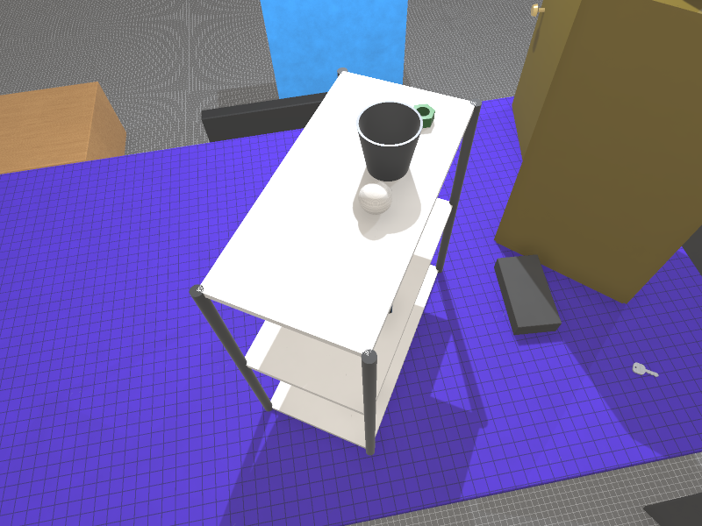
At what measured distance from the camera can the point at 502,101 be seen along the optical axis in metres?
1.453

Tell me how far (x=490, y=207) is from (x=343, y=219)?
71.8cm

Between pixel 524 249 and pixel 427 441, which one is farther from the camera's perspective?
pixel 524 249

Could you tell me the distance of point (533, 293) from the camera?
1.061 meters

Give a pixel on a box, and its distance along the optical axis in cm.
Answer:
(526, 294), 105.9 cm

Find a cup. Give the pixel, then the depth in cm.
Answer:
(389, 131), 66.4 cm

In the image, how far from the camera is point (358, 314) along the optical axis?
556 millimetres

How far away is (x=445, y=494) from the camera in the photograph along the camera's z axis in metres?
0.893

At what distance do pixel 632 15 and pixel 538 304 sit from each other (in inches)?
22.52

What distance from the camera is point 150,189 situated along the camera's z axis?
4.314 ft

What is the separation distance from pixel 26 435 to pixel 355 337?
0.827 meters

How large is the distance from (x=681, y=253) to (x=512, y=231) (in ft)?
1.344

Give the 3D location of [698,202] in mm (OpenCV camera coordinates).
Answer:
(573, -100, 806)

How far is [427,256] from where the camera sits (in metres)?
0.875

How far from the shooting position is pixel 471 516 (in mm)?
1691

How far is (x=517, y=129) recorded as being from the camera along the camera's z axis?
1375 millimetres

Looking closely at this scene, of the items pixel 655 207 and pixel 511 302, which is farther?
pixel 511 302

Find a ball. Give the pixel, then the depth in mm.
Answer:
(375, 197), 598 mm

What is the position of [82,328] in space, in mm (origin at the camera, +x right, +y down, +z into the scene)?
(-603, 147, 1100)

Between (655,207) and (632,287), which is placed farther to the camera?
(632,287)
